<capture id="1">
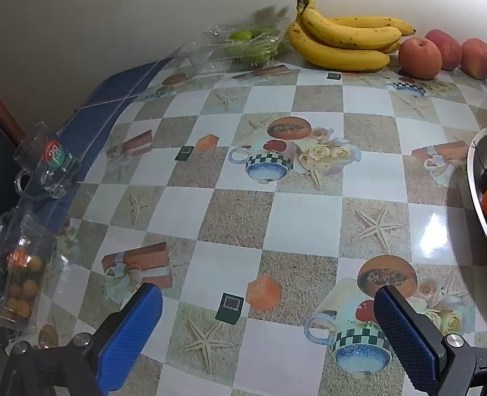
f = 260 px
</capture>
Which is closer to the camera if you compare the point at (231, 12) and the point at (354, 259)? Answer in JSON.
{"value": "point at (354, 259)"}

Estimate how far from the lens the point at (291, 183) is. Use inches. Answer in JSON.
{"value_in": 10.2}

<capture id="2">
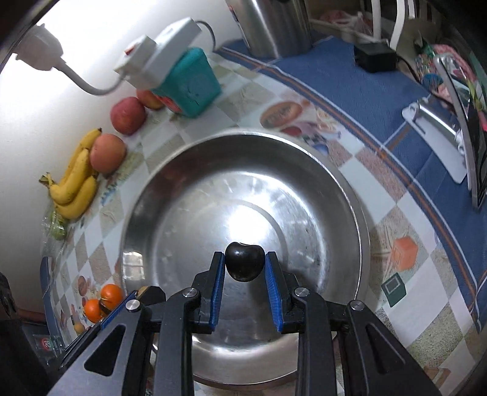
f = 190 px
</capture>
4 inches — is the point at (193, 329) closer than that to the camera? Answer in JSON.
{"value": true}

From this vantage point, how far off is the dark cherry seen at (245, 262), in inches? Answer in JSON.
{"value_in": 4.7}

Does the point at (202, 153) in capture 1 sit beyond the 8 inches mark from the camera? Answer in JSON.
{"value": true}

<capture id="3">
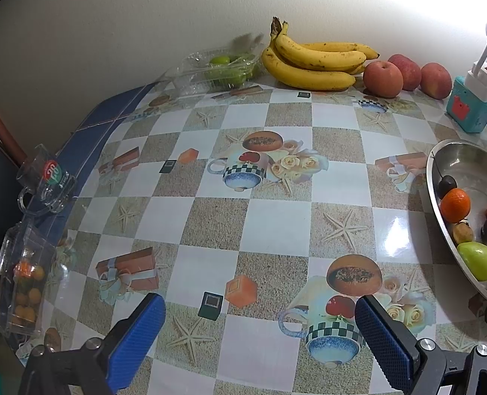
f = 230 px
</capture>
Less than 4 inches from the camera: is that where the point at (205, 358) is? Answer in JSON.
{"value": false}

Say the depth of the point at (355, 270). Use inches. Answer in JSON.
{"value_in": 7.3}

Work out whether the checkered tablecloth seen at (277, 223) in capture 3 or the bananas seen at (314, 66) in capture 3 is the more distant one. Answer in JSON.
{"value": "bananas"}

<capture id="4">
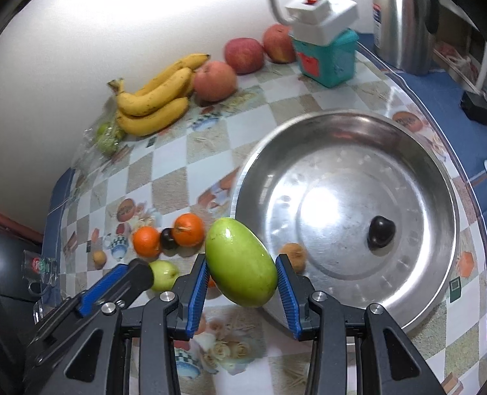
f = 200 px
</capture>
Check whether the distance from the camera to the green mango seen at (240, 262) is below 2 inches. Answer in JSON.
{"value": false}

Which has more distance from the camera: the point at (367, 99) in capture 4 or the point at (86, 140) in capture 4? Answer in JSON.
{"value": "point at (86, 140) in capture 4"}

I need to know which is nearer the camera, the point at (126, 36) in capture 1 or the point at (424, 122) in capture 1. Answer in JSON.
{"value": "point at (424, 122) in capture 1"}

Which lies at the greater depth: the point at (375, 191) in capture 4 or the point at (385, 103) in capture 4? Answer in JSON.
{"value": "point at (385, 103) in capture 4"}

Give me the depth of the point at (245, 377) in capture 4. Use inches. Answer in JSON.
{"value_in": 5.7}

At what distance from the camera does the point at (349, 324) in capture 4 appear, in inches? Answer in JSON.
{"value_in": 2.4}

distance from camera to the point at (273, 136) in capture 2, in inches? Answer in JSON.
{"value_in": 6.0}

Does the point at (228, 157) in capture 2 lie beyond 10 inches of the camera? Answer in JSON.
{"value": false}

